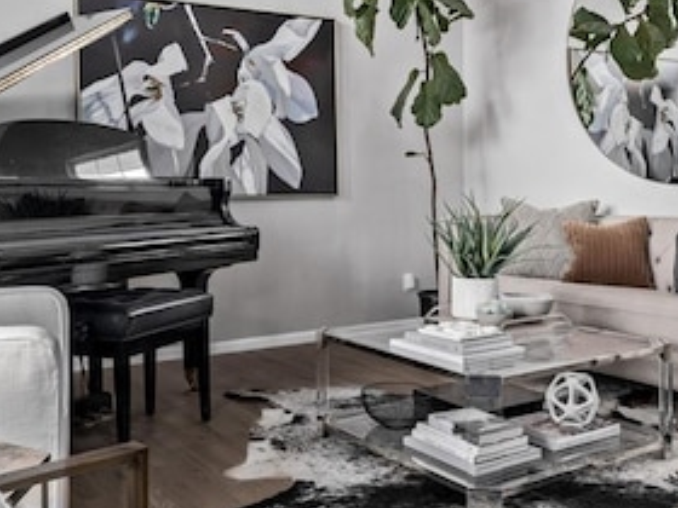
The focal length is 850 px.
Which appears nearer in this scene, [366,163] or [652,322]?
[652,322]

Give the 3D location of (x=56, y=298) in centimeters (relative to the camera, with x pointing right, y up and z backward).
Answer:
(-78, -12, -240)

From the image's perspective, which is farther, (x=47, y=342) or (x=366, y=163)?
(x=366, y=163)

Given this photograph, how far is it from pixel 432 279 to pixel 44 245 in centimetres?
300

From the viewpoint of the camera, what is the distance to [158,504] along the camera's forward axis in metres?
2.60

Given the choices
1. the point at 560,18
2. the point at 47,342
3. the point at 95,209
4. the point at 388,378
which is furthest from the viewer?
the point at 560,18

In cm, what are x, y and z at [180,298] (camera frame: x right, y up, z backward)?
(-62, -17, -336)

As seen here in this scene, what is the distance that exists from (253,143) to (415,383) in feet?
5.75

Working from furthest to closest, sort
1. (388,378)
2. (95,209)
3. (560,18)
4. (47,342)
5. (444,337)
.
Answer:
1. (560,18)
2. (388,378)
3. (95,209)
4. (444,337)
5. (47,342)

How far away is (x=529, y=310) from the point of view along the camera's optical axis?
3221 mm

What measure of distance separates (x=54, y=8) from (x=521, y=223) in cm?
271

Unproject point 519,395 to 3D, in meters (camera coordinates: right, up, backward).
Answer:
(0.76, -0.59, -3.62)

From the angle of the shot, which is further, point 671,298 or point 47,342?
point 671,298

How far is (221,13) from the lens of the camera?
4.69 meters

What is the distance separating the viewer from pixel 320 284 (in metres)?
5.17

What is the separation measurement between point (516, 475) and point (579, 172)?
2.86 metres

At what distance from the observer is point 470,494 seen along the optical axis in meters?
2.45

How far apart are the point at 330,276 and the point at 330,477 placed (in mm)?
2488

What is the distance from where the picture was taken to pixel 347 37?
5165 mm

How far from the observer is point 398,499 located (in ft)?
8.51

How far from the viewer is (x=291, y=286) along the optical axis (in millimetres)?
5064

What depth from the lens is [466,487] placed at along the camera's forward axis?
2424 mm

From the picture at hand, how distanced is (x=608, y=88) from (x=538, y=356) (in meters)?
2.54
